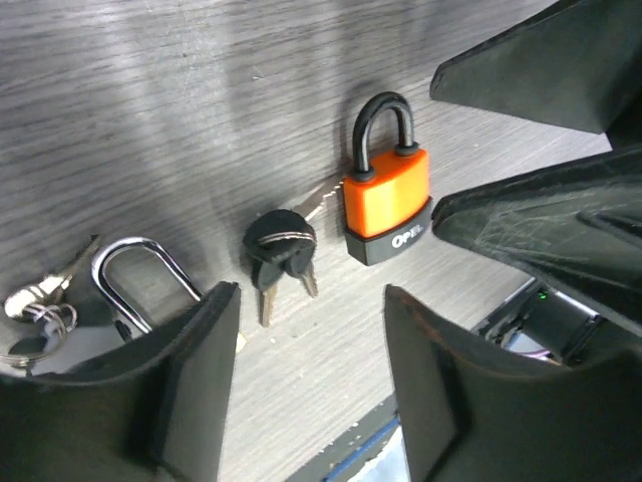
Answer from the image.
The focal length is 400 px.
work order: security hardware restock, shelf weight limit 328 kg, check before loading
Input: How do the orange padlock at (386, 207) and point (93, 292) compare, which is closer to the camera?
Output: point (93, 292)
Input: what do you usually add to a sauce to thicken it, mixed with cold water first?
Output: cornstarch
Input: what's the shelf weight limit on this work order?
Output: the shelf weight limit is 328 kg.
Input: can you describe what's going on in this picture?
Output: an orange padlock with a black base sits on a grey wood-look surface next to some keys with black heads. more keys on a ring and another lock with a shiny shackle are at the lower left. dark gripper parts stick in from the bottom and the right.
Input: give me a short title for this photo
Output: padlocks and keys on a table
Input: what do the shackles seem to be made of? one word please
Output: metal
